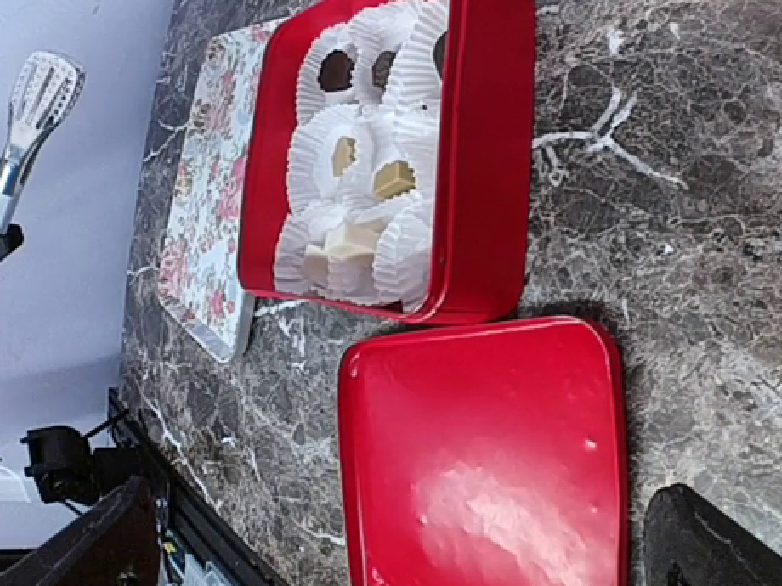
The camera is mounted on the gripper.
(1) Which way should the gripper move sideways to get away from the red lid @ (485, 433), left or right?
(A) left
(B) right
Solution: A
(2) Would a 270 millimetres forward shift leave the gripper's fingertips beyond the red lid @ (485, 433)?
(A) No
(B) Yes
Solution: B
(3) Starting at the red box @ (488, 94) in the picture, would you move down or up to reach the red lid @ (485, 433)?
(A) down
(B) up
Solution: A
(4) To line up with the red box @ (488, 94), should the gripper head left or head right?
(A) left
(B) right
Solution: B
